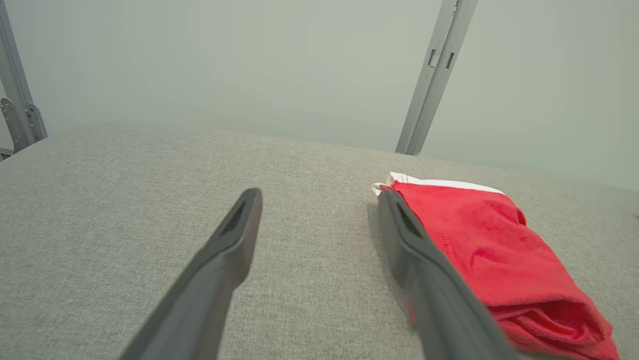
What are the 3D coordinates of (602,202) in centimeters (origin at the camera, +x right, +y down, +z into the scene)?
(43.7, 3.4, 44.8)

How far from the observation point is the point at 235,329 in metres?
0.189

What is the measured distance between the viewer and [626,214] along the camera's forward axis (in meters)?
0.422

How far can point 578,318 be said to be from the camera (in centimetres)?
19.1

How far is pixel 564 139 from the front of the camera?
0.787 m

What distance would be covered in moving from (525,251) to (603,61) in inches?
29.49

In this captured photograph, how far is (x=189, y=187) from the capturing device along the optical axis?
303 millimetres

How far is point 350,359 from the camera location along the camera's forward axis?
0.187 metres

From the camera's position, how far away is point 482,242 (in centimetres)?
22.9

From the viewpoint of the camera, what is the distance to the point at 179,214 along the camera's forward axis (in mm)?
266

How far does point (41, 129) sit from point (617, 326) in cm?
117.2

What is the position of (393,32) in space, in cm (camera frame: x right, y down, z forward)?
(16.3, -32.5, 64.8)

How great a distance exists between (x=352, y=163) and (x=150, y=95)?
0.590 m

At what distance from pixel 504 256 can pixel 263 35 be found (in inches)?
24.77

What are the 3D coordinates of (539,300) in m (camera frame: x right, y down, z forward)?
(0.142, 0.078, 0.188)

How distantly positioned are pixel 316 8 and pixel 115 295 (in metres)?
0.634

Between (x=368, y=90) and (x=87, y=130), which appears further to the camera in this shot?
(x=368, y=90)

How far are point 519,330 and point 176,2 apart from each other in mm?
778

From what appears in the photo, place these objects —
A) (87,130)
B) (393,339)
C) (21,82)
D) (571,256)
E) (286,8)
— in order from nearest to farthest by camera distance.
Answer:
(393,339) < (571,256) < (87,130) < (286,8) < (21,82)

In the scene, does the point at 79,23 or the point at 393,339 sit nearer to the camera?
the point at 393,339

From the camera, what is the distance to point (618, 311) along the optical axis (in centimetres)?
25.1

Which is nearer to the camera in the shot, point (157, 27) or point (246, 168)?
point (246, 168)

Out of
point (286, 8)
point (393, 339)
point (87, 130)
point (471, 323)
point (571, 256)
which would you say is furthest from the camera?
point (286, 8)
